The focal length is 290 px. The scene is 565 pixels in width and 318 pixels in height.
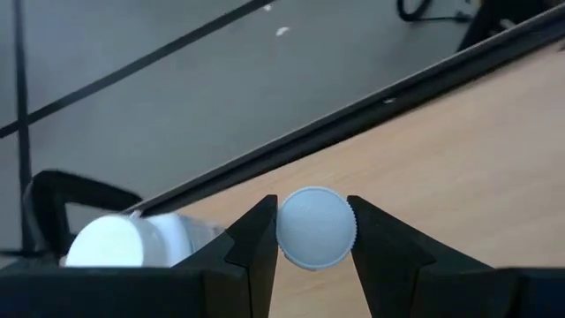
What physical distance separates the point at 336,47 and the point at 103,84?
45.19 inches

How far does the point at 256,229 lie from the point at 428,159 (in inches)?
5.71

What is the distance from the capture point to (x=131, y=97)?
4.312 ft

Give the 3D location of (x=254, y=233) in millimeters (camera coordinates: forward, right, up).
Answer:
(75, -8, -19)

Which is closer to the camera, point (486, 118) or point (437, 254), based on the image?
point (437, 254)

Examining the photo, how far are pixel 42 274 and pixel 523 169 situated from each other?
218 mm

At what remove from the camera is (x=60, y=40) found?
1.596 meters

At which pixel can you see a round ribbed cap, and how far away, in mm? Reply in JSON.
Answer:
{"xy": [315, 227], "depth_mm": 90}

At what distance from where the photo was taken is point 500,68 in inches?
7.64

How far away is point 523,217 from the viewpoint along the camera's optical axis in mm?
162

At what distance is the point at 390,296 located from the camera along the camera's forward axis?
2.81 inches

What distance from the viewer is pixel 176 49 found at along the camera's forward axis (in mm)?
1335

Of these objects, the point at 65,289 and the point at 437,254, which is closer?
the point at 65,289

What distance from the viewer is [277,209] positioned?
0.096m

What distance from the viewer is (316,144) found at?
21.1 centimetres

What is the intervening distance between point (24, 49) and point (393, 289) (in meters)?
2.305

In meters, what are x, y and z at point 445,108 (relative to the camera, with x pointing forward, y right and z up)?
(0.188, 0.106, 0.036)

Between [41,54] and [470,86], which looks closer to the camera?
[470,86]
